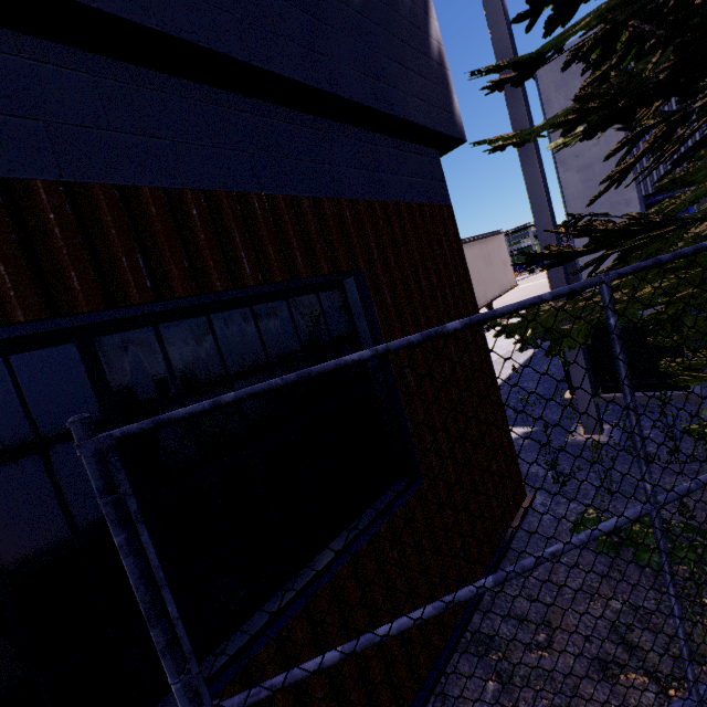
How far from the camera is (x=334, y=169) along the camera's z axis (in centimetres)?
220

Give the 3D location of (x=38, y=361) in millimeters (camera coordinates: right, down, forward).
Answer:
(-1087, 29, 1219)

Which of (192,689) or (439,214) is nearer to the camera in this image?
(192,689)

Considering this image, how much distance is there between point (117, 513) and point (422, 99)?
3213 millimetres

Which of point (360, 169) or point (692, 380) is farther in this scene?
point (360, 169)

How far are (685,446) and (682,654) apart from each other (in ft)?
8.59

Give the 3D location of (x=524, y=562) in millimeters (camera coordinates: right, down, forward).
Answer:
(701, 859, 1451)

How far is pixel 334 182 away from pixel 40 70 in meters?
1.37

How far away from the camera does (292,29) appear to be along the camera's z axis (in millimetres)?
1827

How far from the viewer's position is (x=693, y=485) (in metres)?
1.60

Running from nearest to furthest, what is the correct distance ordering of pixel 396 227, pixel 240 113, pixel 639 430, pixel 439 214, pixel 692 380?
pixel 692 380, pixel 639 430, pixel 240 113, pixel 396 227, pixel 439 214

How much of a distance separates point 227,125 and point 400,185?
4.63 ft

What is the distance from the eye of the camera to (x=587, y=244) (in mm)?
2150

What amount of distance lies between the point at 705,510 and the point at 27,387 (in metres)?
4.40

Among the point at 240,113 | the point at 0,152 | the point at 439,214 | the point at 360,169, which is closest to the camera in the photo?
the point at 0,152

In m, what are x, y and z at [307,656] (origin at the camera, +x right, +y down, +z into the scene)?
(-0.21, 1.39, 1.62)

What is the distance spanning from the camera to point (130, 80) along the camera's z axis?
142 centimetres

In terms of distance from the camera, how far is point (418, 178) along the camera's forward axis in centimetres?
291

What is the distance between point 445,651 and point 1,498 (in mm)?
2534

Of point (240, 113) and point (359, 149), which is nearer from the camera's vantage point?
point (240, 113)

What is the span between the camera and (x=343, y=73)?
2076mm

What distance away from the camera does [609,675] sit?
77.2 inches

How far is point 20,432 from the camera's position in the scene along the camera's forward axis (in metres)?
1.16
